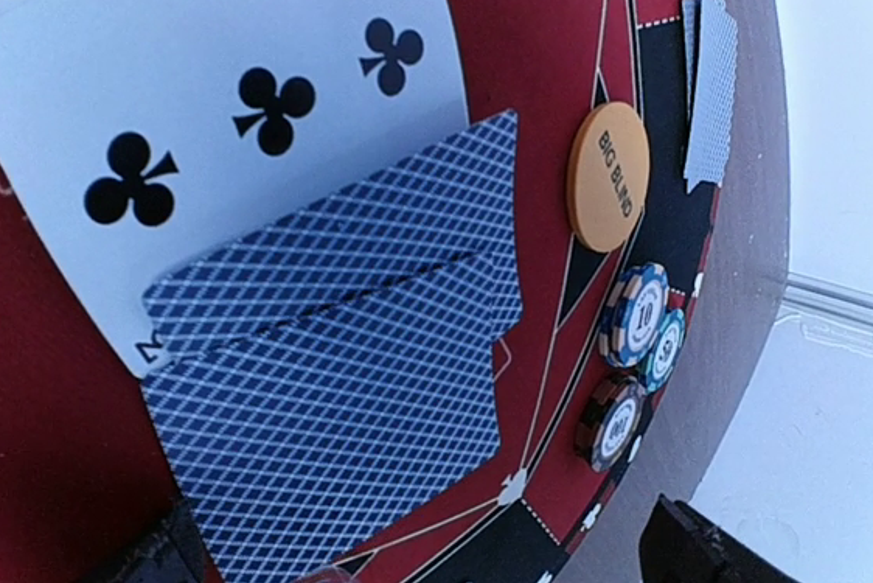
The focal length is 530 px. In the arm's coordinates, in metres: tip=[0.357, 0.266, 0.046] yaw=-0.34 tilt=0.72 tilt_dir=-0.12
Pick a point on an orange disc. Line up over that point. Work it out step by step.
Orange disc: at (609, 153)
Where the gripper would land: (346, 476)
Gap right in the picture ≈ 0.098 m
Gap up in the picture ≈ 0.068 m
Picture right, in the arm's axes = (cos(yaw), sin(yaw)) = (cos(-0.34), sin(-0.34)) = (0.943, -0.333)
Picture up, in the arm's axes = (-sin(yaw), cos(yaw)) = (0.333, 0.943)
Move = gap right · picture right + gap up · picture up = 0.098 · (0.943, -0.333) + 0.068 · (0.333, 0.943) = (0.115, 0.031) m
Target = tip + move = (0.357, 0.266) + (0.115, 0.031) = (0.472, 0.297) m
Distance to move = √(0.115² + 0.031²) = 0.119 m
Lined up before the move (within 0.02 m)? 0.119 ≥ 0.02, so no
